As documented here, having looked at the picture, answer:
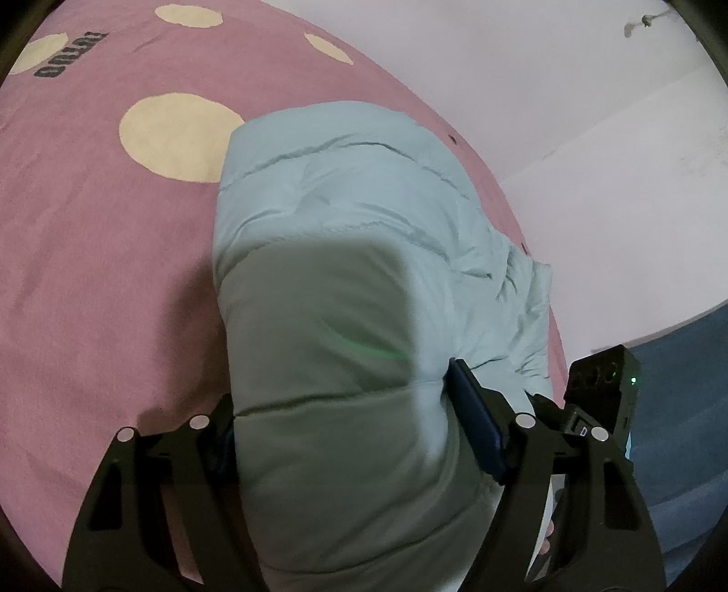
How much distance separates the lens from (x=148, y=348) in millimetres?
81

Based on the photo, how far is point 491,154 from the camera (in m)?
0.668

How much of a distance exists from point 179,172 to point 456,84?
646 millimetres

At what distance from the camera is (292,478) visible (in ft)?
0.216

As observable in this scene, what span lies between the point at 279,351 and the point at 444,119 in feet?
2.327

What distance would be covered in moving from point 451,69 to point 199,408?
71.0 cm

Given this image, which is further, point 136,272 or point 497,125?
point 497,125

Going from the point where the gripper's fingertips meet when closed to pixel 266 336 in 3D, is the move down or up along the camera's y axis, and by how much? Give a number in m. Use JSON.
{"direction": "up", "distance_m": 0.022}

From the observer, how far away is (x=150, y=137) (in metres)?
0.102

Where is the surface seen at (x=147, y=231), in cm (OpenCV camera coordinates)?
(-9.6, -2.9, 9.3)

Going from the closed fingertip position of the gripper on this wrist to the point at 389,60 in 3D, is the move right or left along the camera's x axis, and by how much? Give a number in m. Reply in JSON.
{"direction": "right", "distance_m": 0.051}

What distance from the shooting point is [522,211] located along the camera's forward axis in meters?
0.685

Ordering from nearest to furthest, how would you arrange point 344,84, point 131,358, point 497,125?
point 131,358 < point 344,84 < point 497,125

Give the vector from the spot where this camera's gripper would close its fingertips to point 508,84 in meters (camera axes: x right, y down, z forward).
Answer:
(0.347, -0.548, 0.335)

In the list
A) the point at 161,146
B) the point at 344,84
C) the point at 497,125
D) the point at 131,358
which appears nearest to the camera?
the point at 131,358

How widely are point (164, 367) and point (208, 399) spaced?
22 millimetres

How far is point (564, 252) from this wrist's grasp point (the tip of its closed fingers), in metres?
0.724

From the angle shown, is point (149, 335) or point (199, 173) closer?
point (149, 335)

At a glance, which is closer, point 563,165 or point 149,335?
point 149,335

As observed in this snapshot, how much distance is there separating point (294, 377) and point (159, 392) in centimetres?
5.7

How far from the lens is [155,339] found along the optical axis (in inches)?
3.30

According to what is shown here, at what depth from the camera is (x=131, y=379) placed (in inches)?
2.82

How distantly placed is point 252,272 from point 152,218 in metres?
0.064

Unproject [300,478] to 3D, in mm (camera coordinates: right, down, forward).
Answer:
(-18, 52, 66)

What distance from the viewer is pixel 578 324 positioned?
553mm

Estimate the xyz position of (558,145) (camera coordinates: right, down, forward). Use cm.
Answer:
(57.3, -44.6, 59.2)

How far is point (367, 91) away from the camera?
31.1 cm
